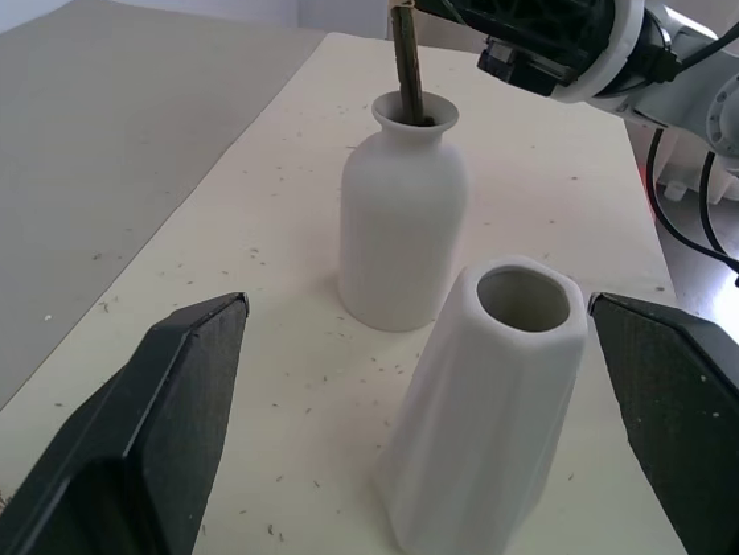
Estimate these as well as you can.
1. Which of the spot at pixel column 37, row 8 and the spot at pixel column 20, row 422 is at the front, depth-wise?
The spot at pixel column 20, row 422 is closer to the camera.
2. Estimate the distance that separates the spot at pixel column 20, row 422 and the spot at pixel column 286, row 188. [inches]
Best guess: 9.9 inches.
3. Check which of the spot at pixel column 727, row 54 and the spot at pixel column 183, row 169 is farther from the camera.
I think the spot at pixel column 183, row 169.
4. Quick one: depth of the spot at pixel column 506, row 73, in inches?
Its depth is about 9.9 inches.
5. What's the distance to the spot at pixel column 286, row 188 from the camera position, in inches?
It's roughly 17.2 inches from the lens.
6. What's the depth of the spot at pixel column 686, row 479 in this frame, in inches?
Its depth is about 2.9 inches.
